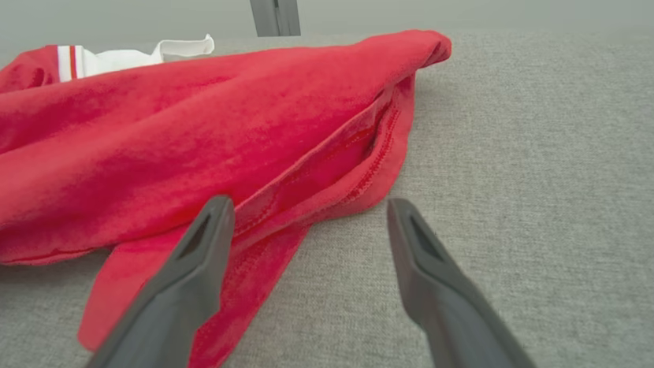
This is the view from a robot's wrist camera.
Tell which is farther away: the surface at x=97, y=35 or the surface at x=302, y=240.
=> surface at x=97, y=35
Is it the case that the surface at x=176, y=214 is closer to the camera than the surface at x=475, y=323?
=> no
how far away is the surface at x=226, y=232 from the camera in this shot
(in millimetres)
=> 97
